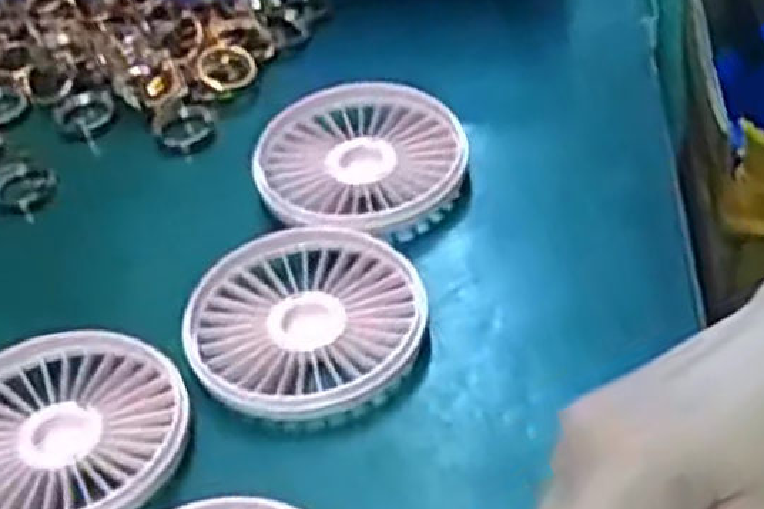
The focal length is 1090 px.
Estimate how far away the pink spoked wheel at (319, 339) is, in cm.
40.9
